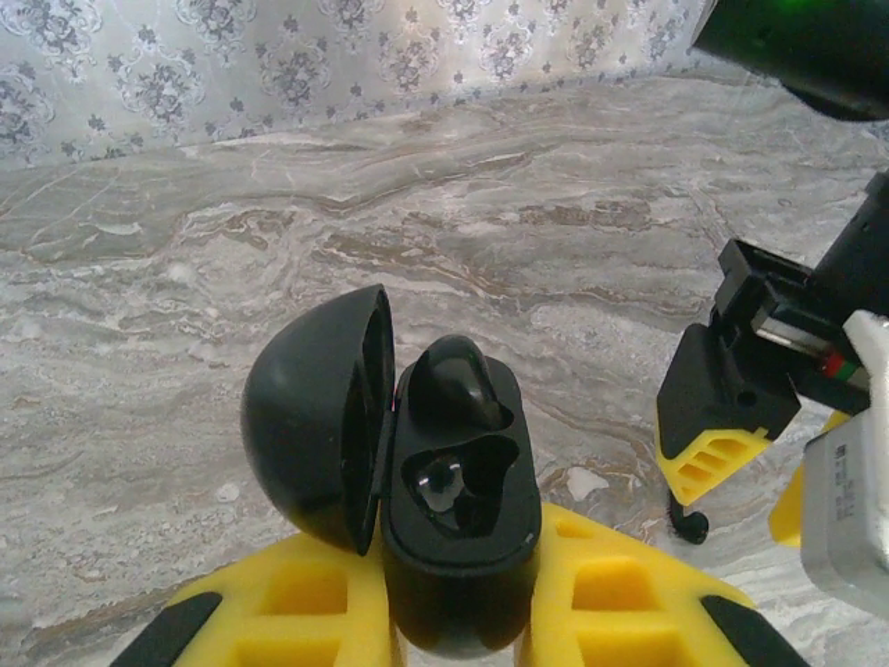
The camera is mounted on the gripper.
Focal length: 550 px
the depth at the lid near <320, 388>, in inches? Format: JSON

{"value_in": 2.5}

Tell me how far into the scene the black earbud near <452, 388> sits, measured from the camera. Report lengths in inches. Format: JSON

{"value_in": 3.2}

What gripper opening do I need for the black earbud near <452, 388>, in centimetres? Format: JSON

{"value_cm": 1.2}

